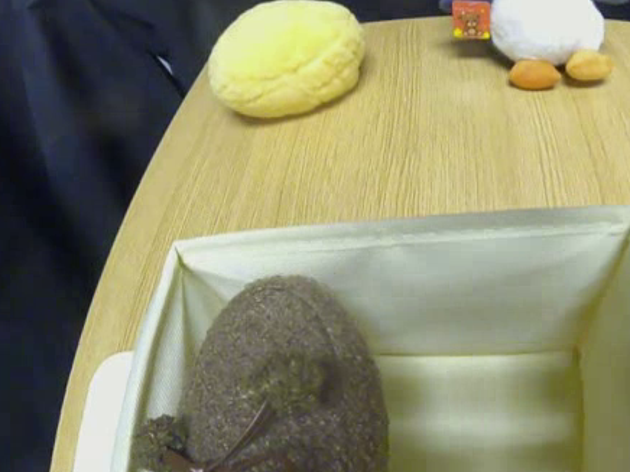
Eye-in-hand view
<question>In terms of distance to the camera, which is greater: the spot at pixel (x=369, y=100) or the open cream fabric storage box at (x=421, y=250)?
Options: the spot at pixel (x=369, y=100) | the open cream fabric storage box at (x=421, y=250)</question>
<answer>the spot at pixel (x=369, y=100)</answer>
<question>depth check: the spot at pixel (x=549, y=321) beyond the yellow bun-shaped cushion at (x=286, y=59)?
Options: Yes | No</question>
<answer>No</answer>
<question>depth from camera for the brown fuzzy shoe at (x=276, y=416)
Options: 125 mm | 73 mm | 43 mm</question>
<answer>125 mm</answer>
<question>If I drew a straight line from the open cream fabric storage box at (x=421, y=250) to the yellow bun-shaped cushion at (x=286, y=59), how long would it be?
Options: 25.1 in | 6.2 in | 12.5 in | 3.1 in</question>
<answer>12.5 in</answer>
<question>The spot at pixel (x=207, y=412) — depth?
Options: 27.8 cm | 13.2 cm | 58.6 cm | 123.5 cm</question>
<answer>13.2 cm</answer>
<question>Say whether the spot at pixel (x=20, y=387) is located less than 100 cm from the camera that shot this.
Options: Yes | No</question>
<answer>Yes</answer>
